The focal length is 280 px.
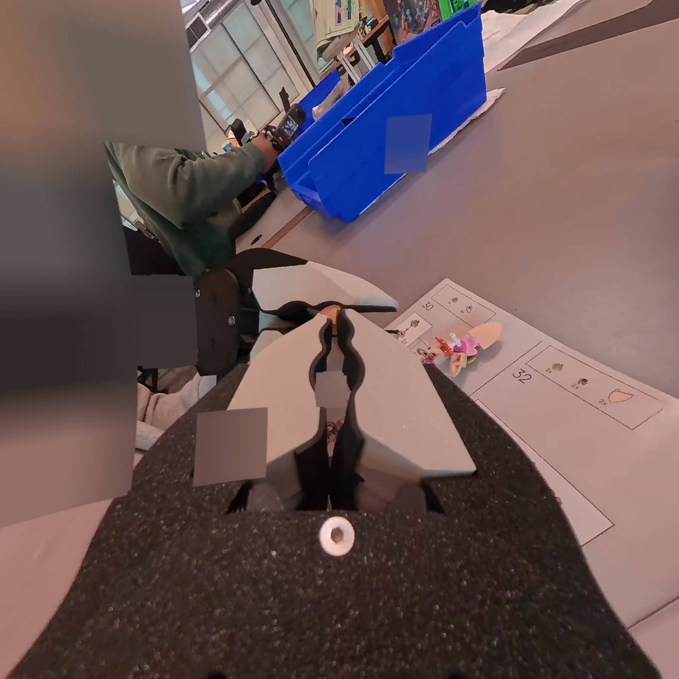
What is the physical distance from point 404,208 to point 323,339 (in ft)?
1.044

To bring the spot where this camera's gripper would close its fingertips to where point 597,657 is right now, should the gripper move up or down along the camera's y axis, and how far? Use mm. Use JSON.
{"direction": "down", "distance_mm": 52}

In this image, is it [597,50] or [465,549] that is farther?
[597,50]

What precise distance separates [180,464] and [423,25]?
3.236 feet

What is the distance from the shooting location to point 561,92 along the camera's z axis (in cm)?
31.7

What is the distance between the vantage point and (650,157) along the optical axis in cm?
20.2

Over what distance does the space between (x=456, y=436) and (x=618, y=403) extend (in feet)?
0.381

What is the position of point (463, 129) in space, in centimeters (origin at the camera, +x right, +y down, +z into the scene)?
(17.7, -29.9, 40.6)

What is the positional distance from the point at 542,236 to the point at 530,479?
0.218 m

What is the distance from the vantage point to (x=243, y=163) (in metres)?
0.737

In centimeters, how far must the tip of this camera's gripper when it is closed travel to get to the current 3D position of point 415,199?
29.4

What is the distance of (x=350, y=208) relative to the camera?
0.419m

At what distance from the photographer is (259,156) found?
2.491 feet

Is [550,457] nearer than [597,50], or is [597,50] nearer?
[550,457]

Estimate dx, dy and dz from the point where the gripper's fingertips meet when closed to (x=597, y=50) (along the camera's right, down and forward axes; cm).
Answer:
(29.8, -32.1, 18.4)

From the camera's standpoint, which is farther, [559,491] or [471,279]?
[471,279]

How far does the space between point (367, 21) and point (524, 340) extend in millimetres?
4662

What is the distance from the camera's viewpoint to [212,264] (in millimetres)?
837

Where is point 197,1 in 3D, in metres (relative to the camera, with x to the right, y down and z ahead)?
(-2.149, -5.108, 4.311)

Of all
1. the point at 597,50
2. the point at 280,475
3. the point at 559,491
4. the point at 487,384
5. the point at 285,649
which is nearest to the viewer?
the point at 285,649

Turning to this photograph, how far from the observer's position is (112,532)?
5.3 cm

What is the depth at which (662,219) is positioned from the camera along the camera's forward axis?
0.171 meters

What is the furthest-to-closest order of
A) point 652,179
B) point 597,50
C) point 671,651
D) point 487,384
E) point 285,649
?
1. point 597,50
2. point 652,179
3. point 487,384
4. point 671,651
5. point 285,649

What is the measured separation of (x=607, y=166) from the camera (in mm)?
220

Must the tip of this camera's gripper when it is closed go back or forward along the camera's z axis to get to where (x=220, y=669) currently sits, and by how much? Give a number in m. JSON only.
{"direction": "back", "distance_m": 0.107}

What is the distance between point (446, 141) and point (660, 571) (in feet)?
1.573

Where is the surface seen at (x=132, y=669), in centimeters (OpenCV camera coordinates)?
(-2.7, 4.2, 3.7)
